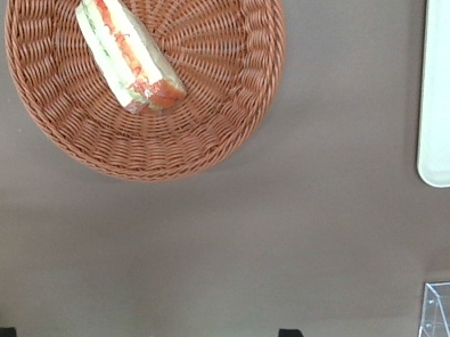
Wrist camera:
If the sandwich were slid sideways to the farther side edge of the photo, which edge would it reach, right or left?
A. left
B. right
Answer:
B
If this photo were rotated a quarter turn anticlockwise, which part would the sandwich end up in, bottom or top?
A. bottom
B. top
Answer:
A
